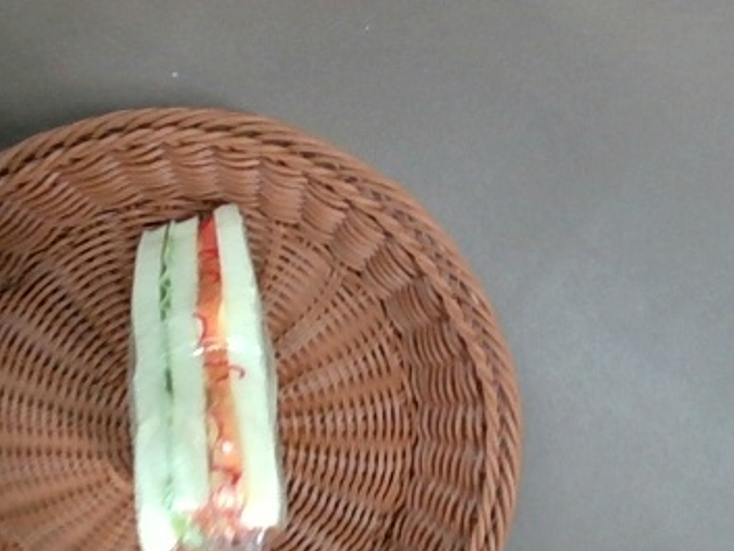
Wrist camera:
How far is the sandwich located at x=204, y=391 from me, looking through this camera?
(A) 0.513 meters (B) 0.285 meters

B

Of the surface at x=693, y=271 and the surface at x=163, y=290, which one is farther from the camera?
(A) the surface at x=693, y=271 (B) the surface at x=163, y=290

A

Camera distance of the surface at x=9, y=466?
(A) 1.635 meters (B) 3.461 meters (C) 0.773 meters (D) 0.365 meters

D

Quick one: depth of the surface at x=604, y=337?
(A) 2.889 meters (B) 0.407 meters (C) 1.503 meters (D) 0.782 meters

B

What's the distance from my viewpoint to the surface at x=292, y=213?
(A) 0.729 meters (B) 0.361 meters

B

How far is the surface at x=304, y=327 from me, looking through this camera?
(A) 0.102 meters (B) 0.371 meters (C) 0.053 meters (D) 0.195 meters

B

